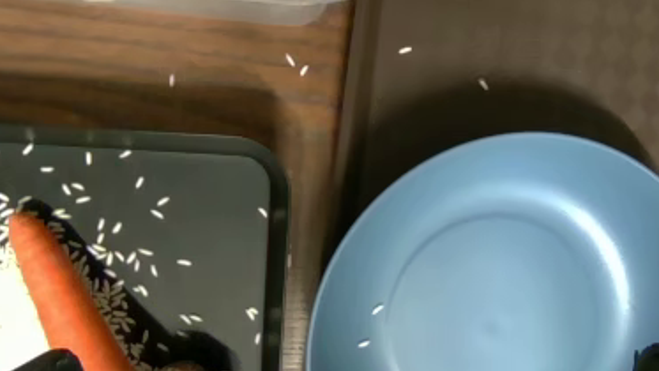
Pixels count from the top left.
Tell me the distance from the viewpoint to pixel (617,60). In centimetres, please. Round it. Don't use digits. Answer: thirty centimetres
What is the direct line distance between pixel (382,320) and pixel (246,308), in centimetres? Round it. Don't use digits. Answer: seven centimetres
Guess how far pixel (545,27) is from the lens. In centimetres, please. Round it. Don't use digits. Answer: thirty centimetres
Has pixel (246,308) got more than 60 centimetres of space between it and the camera? Answer: no
What's the camera's distance to pixel (401,258), in centimetres? Round it. Don't use digits. Answer: twenty-nine centimetres
Judge whether pixel (534,168) lies more than 60 centimetres away from the camera. Answer: no
What's the straight distance from pixel (545,27) over to pixel (401,258), in centimetres? Round it. Don't use digits. Answer: fourteen centimetres
